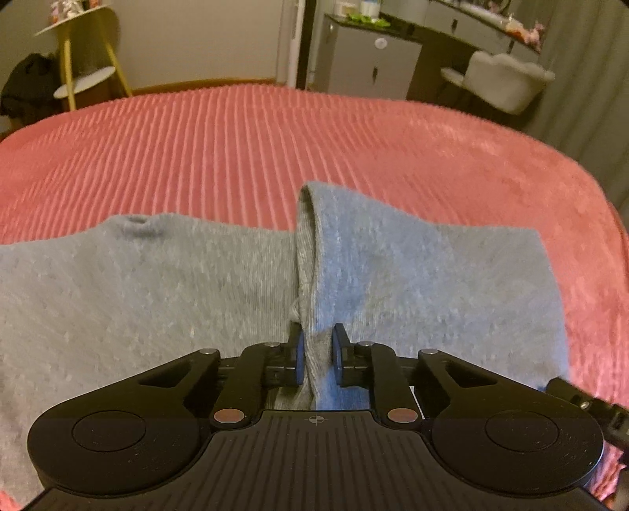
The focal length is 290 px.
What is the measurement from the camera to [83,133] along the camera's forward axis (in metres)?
0.32

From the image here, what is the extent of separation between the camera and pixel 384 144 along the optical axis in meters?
0.38

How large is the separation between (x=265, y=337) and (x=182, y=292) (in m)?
0.06

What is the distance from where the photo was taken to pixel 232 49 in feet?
4.60

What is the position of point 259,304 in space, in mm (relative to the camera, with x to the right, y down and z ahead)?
(-34, 27, 178)

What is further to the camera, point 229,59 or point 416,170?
point 229,59

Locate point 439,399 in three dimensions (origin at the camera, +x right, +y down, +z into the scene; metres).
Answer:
(0.035, 0.039, 0.071)

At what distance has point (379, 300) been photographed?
0.593ft

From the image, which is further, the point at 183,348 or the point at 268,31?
the point at 268,31

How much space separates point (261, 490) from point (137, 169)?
1.143 feet

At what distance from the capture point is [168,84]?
1.48 m

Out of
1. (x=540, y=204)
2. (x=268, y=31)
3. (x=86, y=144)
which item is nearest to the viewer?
(x=86, y=144)

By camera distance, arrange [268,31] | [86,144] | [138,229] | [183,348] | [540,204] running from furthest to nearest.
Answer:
[268,31] > [540,204] > [86,144] > [138,229] > [183,348]

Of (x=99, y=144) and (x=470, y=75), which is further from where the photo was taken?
(x=470, y=75)

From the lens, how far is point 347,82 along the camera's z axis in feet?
4.18

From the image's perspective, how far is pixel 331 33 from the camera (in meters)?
1.12

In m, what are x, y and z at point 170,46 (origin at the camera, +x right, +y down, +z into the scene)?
(-0.876, -1.286, 1.273)

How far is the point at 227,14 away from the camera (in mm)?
1205

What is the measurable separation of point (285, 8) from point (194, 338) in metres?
1.85

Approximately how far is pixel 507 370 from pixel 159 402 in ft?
0.70

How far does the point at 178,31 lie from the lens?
120.6 cm

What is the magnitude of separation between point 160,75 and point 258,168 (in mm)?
1780

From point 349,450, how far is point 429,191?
32.8 centimetres
